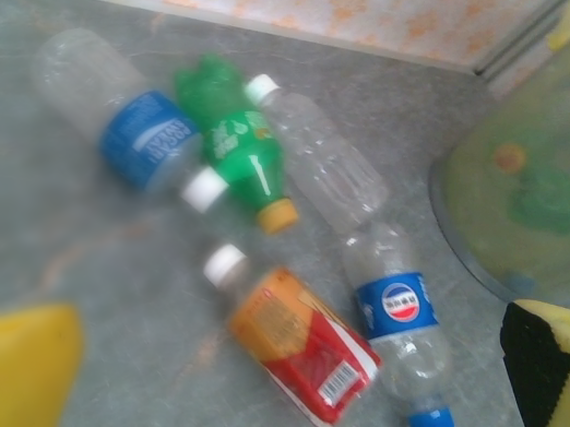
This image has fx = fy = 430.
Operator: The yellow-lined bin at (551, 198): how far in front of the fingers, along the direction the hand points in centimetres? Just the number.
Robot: 25.7
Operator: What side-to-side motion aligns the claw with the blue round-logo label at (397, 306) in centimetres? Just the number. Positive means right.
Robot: 8.2
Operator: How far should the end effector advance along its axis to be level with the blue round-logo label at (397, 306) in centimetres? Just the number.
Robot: 17.4
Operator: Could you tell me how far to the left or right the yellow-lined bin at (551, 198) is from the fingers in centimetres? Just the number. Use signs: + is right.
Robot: 22.9
